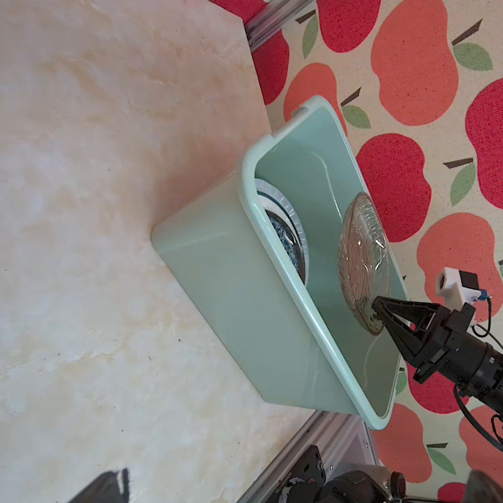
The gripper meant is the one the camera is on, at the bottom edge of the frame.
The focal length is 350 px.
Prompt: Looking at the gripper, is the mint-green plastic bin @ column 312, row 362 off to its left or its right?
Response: Right.

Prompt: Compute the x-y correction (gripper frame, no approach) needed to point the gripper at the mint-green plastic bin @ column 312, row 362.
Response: Right 2 centimetres and down 16 centimetres.

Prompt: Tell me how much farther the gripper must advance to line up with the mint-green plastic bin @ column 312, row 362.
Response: 26 centimetres.

